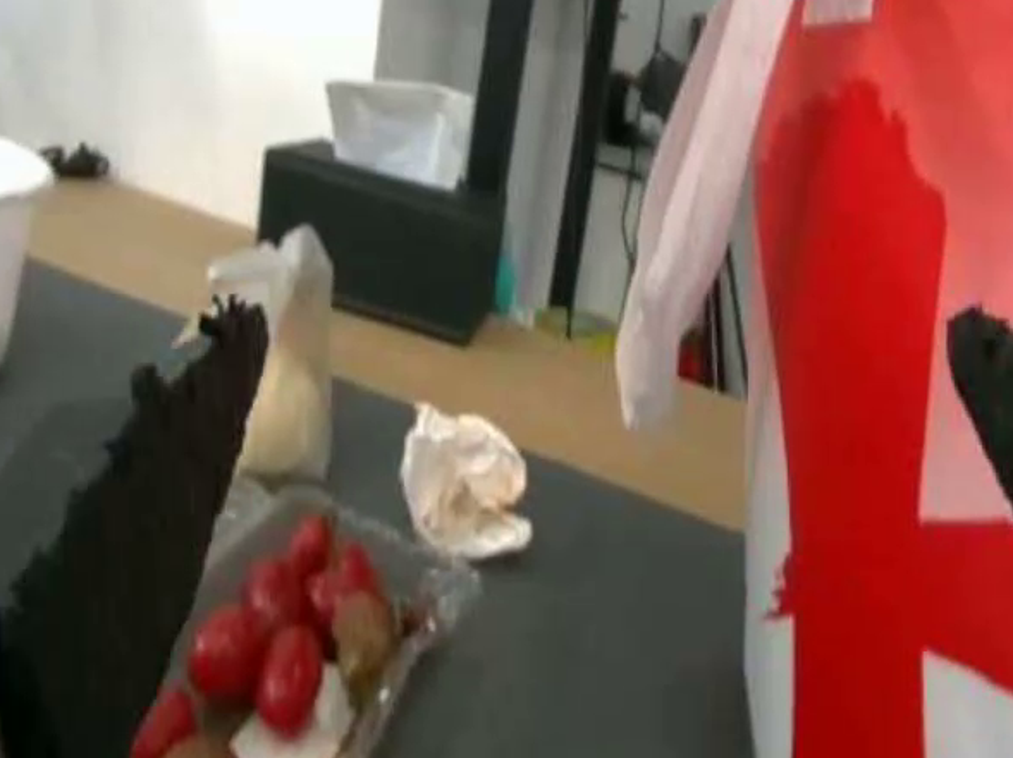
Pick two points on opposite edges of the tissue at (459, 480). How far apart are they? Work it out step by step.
Physical size ≈ 6.7 cm
Opposite edges: (403, 486), (525, 475)
Size in pixels = √((525 − 403)² + (486 − 475)²) = 122 px
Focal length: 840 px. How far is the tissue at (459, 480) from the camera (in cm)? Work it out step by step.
Distance from the camera = focal length × physical size / size in pixels = 840 × 6.7 / 122 = 46.1 cm
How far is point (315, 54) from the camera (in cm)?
89.2
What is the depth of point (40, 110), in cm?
100.8
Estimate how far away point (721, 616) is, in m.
0.463
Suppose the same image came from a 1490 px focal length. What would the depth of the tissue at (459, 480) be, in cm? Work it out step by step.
Distance from the camera = focal length × physical size / size in pixels = 1490 × 6.7 / 122 = 81.8 cm
